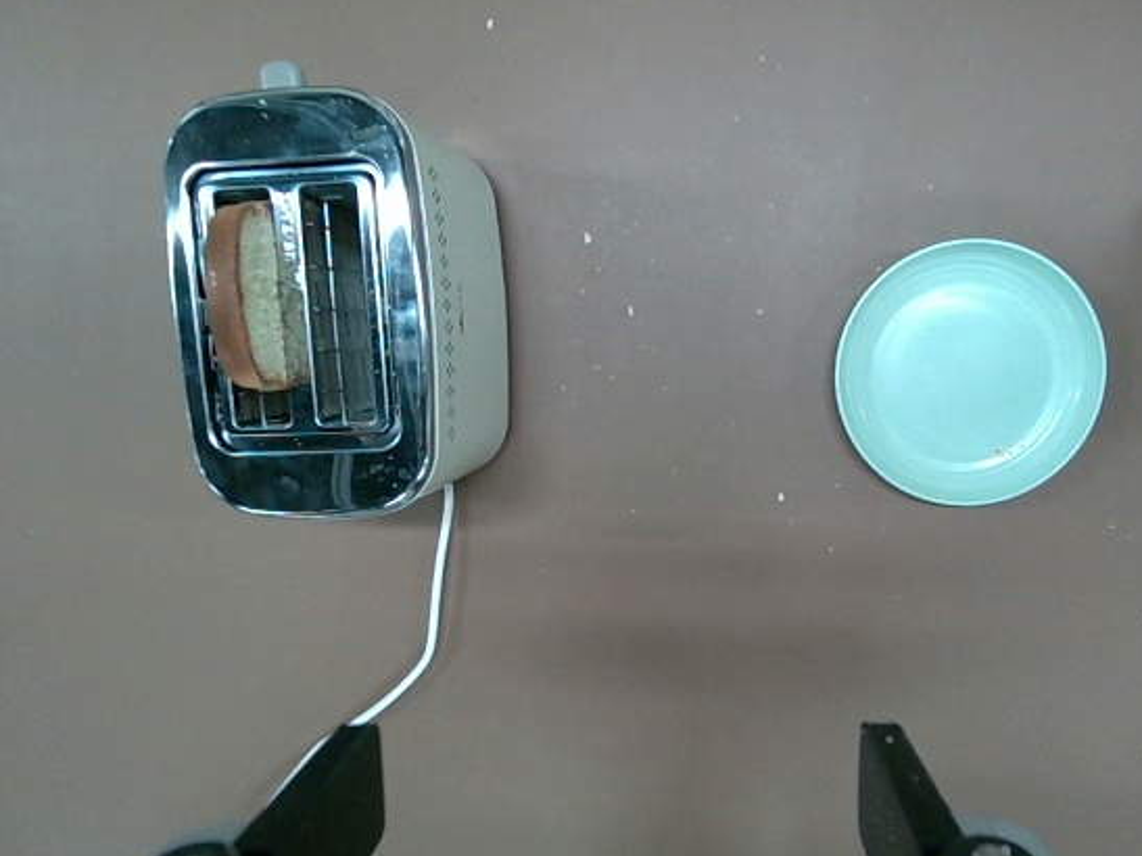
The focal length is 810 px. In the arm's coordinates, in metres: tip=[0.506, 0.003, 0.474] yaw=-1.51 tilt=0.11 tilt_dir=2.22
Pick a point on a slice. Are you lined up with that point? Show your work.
Slice: at (257, 305)
Going straight down, the gripper lands at: (716, 424)
Error right in the picture ≈ -0.238 m
Error up in the picture ≈ 0.095 m
Picture right, in the arm's axes = (cos(yaw), sin(yaw)) = (cos(-1.51), sin(-1.51)) = (0.061, -0.998)
Picture up, in the arm's axes = (-sin(yaw), cos(yaw)) = (0.998, 0.061)
Move = error right · picture right + error up · picture up = -0.238 · (0.061, -0.998) + 0.095 · (0.998, 0.061) = (0.080, 0.243) m
Target = tip + move = (0.506, 0.003) + (0.080, 0.243) = (0.586, 0.246) m
Length of the move = √(0.080² + 0.243²) = 0.256 m
Lined up (within 0.02 m)? 0.256 ≥ 0.02, so no
